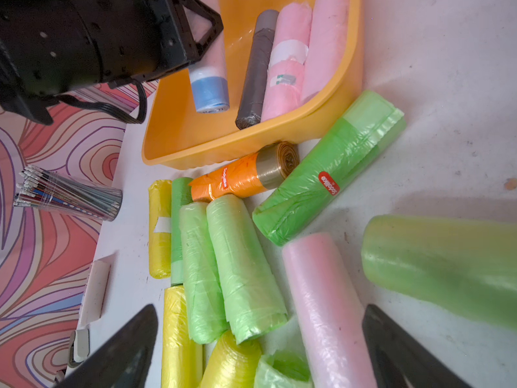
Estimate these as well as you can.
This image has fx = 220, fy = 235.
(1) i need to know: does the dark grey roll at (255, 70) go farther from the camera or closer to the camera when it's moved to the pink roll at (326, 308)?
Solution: closer
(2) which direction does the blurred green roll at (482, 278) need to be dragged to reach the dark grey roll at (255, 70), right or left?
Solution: left
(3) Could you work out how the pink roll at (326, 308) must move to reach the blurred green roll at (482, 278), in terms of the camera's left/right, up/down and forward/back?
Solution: right 7.1 cm, up 3.5 cm, back 4.0 cm
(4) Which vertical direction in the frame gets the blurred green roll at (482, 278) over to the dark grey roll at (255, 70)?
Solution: up
